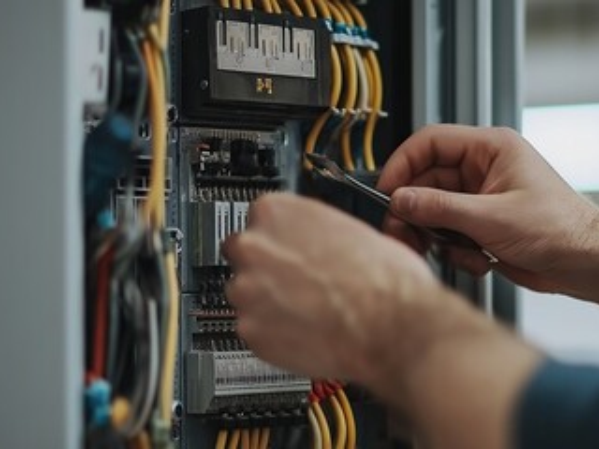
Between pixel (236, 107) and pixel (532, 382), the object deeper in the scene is pixel (236, 107).
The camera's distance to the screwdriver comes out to 5 feet.
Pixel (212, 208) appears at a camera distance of 5 feet.
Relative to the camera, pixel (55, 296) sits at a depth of 4 feet.
